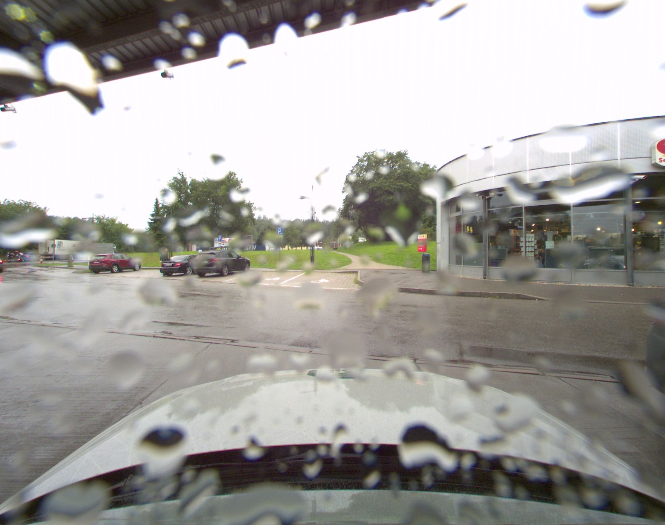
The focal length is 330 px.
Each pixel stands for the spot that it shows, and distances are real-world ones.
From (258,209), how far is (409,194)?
25.0 metres

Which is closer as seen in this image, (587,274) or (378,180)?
(587,274)

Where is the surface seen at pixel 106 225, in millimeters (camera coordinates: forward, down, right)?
(69833, -7985, -48692)

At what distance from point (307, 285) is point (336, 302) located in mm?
5299

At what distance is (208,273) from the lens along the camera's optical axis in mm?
20217

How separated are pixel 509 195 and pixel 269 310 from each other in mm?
12226

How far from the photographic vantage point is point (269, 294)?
11.6m

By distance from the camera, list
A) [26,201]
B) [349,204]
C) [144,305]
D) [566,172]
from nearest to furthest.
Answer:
[144,305] < [566,172] < [349,204] < [26,201]

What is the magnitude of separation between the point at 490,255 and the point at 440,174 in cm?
500

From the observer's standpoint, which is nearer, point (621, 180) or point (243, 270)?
point (621, 180)

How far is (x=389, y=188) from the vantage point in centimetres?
4035

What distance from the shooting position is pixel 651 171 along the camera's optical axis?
1044 centimetres

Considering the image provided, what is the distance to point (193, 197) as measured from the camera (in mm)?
56974

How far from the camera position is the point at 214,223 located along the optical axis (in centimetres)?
5620

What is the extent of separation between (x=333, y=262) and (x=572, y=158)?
1653 cm

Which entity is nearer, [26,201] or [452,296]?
[452,296]

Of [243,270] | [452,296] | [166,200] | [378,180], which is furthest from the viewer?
[166,200]

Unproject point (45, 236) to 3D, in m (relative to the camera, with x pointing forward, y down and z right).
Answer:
(70.84, -5.64, -62.74)

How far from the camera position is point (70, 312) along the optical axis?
27.3ft

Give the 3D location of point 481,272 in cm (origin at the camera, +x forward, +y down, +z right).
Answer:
(1426, 44, 644)

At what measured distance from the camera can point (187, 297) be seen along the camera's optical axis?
1084 cm

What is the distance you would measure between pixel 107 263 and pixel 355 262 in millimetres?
20359

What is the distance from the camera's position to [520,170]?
40.3 ft
